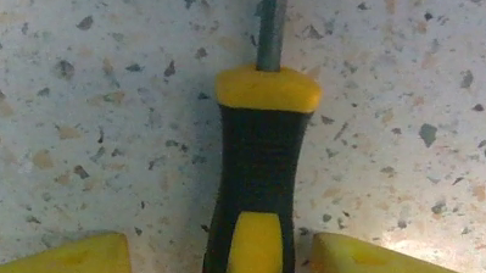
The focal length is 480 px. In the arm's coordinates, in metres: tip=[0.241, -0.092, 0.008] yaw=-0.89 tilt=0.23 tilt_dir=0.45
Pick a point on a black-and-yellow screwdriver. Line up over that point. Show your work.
Black-and-yellow screwdriver: pixel (251, 194)
Where the gripper would land: (218, 257)
Offset right in the image ≈ 0.004 m
Offset up in the image ≈ 0.018 m
Image right, in the arm's axes = (cos(yaw), sin(yaw)) = (cos(-0.89), sin(-0.89)) = (0.629, -0.777)
Image up, in the arm's axes = (-sin(yaw), cos(yaw)) = (0.777, 0.629)
Move = offset right × image right + offset up × image up = 0.004 × (0.629, -0.777) + 0.018 × (0.777, 0.629) = (0.017, 0.008) m
New position = tip + move = (0.241, -0.092) + (0.017, 0.008) = (0.258, -0.084) m
Distance to move = √(0.017² + 0.008²) = 0.019 m
Lined up already (within 0.02 m)? 0.019 < 0.02, so yes
